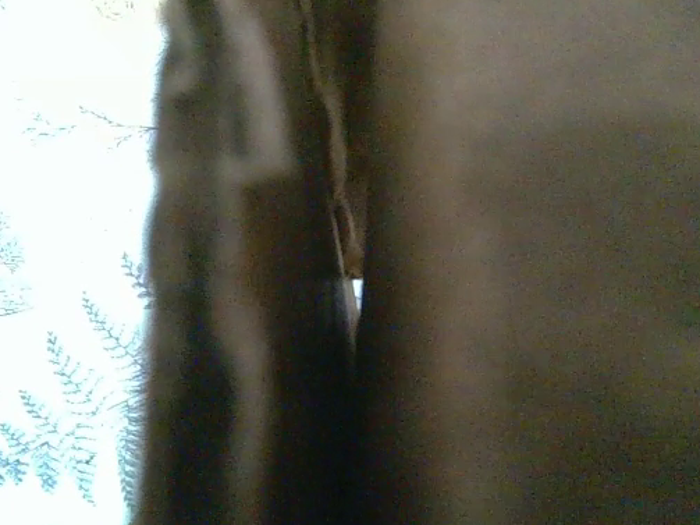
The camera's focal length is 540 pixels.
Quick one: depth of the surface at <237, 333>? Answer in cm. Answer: 19.7cm or so.
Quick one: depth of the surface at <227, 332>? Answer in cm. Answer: 19.8cm or so.
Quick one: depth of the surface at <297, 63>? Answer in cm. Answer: 24.2cm or so.
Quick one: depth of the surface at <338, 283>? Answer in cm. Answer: 21.5cm or so.
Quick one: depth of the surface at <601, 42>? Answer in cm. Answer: 23.8cm or so.
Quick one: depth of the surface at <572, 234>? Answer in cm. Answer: 21.0cm or so.
